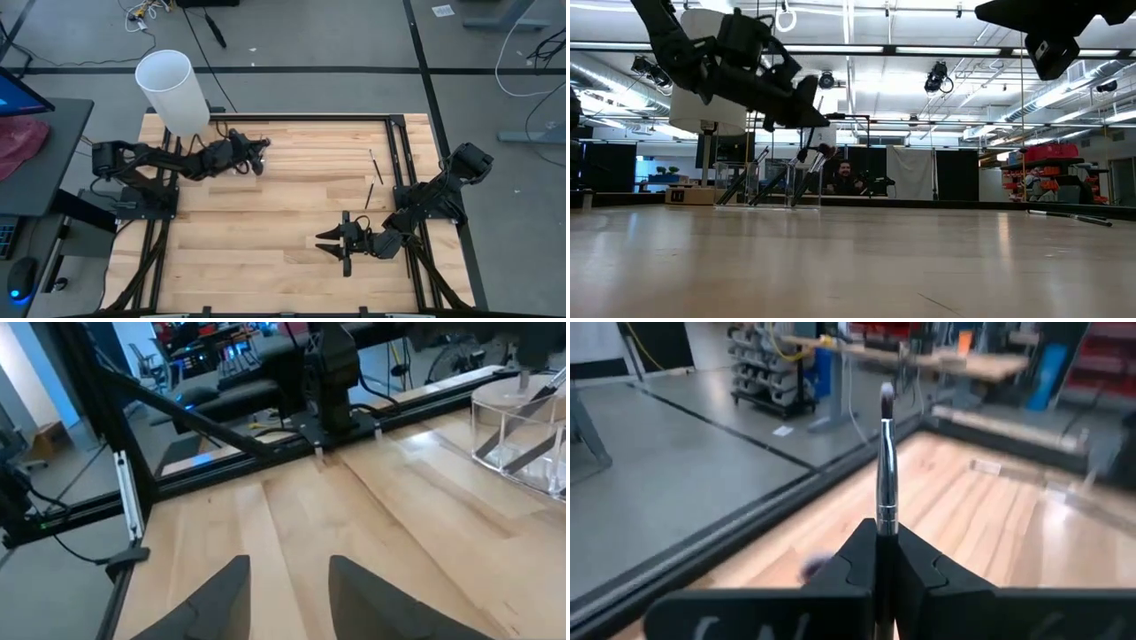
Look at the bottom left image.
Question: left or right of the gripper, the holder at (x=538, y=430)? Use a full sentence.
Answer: For alignment with the holder at (x=538, y=430), the direction of travel is right.

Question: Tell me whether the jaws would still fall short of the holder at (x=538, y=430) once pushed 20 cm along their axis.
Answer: yep

